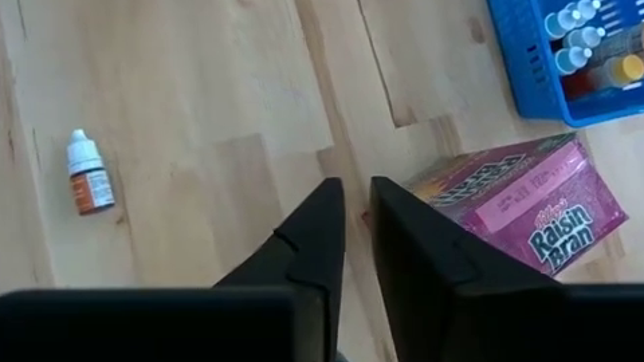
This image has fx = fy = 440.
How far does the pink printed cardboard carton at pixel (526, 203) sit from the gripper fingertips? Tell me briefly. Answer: Something like 9.1 cm.
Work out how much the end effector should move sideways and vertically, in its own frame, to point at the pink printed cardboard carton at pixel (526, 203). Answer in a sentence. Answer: To line the gripper up with the pink printed cardboard carton at pixel (526, 203) in its own frame, it should move 6.8 cm to the right and 3.1 cm down.
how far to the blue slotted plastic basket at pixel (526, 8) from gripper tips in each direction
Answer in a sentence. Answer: I'd say 11.8 cm to the right, 2.9 cm up and 18.9 cm forward.
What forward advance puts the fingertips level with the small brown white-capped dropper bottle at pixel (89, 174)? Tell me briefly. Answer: Around 11.8 cm forward.
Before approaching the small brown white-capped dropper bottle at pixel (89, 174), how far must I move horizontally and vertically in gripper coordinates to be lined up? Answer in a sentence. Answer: To line the gripper up with the small brown white-capped dropper bottle at pixel (89, 174) in its own frame, it should move 13.9 cm to the left and 5.3 cm down.
